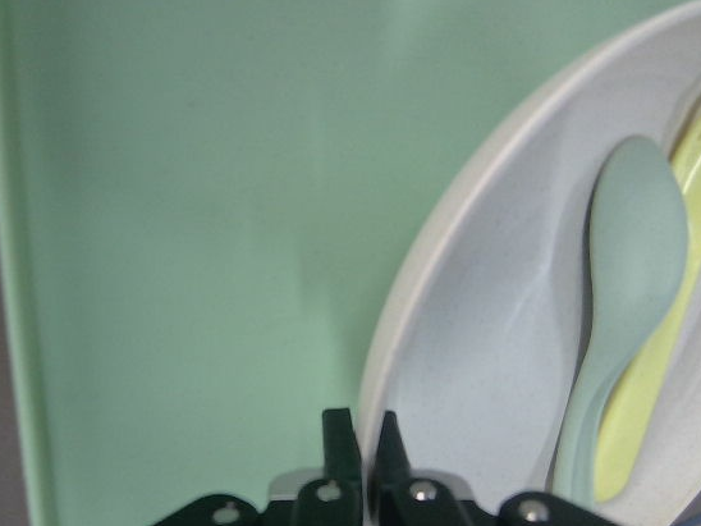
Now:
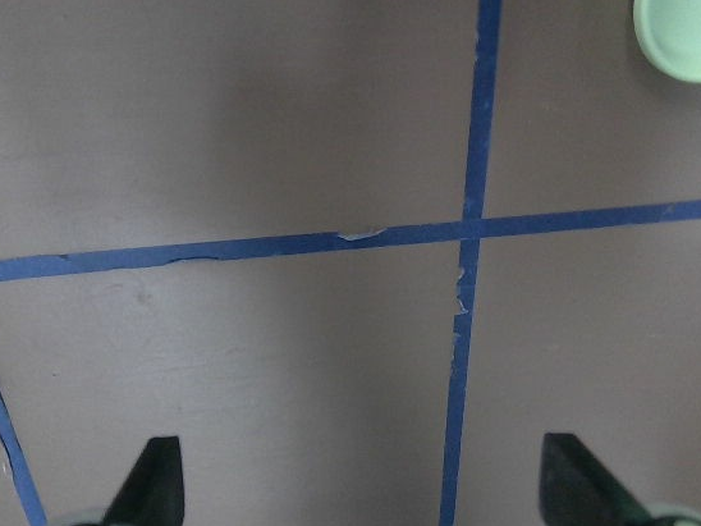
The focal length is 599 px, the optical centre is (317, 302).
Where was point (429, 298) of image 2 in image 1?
out of view
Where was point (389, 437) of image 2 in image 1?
out of view
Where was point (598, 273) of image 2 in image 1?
out of view
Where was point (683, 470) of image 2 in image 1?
out of view
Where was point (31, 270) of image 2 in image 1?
out of view
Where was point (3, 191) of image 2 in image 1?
out of view
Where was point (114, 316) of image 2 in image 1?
out of view
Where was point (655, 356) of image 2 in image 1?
out of view
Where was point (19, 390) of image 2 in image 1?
out of view
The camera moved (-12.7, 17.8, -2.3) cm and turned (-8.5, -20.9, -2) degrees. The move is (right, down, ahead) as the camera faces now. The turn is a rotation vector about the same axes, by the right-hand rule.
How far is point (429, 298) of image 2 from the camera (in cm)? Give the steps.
In image 1: out of view, so can't triangulate
Estimated depth ≈ 30.1 cm
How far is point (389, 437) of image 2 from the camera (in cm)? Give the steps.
In image 1: out of view, so can't triangulate
Estimated depth ≈ 33.9 cm
